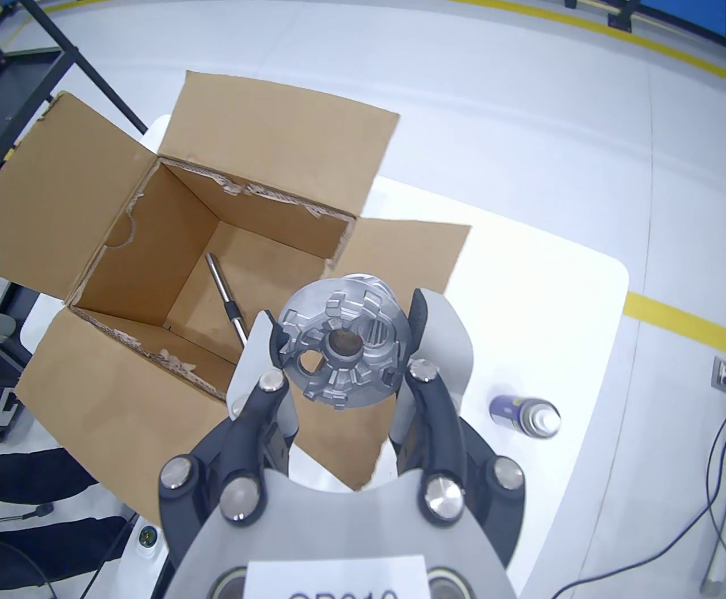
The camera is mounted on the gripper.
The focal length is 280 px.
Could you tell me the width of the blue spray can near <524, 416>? 0.040 m
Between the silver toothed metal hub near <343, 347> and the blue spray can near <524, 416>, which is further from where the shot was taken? The blue spray can
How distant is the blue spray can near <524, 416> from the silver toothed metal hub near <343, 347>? 0.271 m
